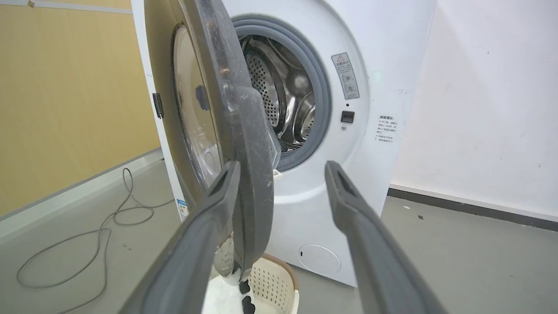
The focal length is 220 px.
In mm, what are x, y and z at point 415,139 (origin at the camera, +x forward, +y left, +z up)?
(837, -543, 67)

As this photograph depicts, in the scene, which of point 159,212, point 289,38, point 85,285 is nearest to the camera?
point 289,38

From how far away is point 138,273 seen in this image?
632 mm

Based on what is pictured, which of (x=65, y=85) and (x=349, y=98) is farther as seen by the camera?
(x=65, y=85)

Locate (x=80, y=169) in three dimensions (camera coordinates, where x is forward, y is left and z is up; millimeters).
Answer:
(923, 886, -61)

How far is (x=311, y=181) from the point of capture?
0.502 metres

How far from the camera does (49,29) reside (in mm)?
725

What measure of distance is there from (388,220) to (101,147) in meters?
1.309

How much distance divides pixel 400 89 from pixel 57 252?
3.630 feet

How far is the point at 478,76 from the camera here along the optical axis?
26.86 inches

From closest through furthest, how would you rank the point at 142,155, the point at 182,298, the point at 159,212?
the point at 182,298
the point at 159,212
the point at 142,155

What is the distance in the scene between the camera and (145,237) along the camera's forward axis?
763 mm

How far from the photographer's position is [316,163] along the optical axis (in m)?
0.480

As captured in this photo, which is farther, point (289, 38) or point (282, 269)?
point (282, 269)

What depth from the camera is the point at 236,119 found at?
138 mm

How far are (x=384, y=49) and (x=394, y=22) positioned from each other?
0.038 meters

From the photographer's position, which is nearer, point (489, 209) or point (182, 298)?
point (182, 298)

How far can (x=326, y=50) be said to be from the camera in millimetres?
377

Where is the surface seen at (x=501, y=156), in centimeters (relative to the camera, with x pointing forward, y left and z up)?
(74.3, -81.8, -0.2)

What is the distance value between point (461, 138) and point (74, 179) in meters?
1.596

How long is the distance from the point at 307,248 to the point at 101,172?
1.038 metres

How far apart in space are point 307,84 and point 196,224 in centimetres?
78.2

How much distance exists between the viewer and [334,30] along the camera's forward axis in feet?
1.173
